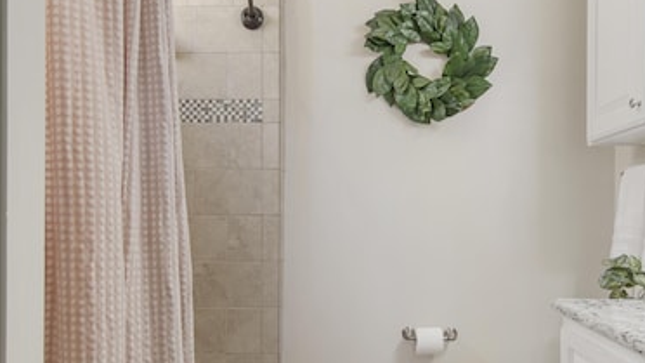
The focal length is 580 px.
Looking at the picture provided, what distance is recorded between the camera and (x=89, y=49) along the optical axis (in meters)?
0.82

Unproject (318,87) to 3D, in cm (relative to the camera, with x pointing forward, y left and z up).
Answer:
(252, 2, 40)

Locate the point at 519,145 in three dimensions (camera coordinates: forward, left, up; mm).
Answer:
(2440, -846, 155)

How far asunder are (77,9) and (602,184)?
2207 millimetres

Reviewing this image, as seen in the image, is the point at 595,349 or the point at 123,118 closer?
the point at 123,118

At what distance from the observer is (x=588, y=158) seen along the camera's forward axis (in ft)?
7.89

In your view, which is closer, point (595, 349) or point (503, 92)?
point (595, 349)

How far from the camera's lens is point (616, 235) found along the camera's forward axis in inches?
76.7

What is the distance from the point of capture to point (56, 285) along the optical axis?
2.54 feet

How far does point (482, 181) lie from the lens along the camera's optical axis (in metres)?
2.44

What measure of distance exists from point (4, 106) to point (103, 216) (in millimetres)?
288

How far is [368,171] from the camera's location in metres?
2.48

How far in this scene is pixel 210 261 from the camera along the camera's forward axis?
2.41 m

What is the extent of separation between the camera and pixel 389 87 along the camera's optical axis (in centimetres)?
244

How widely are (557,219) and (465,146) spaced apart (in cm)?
50

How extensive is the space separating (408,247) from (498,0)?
1.13 metres

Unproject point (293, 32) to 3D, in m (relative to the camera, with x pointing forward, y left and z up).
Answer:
(2.54, 0.12, 0.65)

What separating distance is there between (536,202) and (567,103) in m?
0.44

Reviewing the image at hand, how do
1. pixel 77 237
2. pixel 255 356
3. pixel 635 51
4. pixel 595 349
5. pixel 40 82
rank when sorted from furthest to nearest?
pixel 255 356 → pixel 635 51 → pixel 595 349 → pixel 77 237 → pixel 40 82

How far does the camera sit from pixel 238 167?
2.42 meters

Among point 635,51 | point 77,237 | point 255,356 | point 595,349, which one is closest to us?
point 77,237

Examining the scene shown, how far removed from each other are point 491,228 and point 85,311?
6.42ft

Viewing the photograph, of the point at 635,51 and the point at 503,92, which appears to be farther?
the point at 503,92
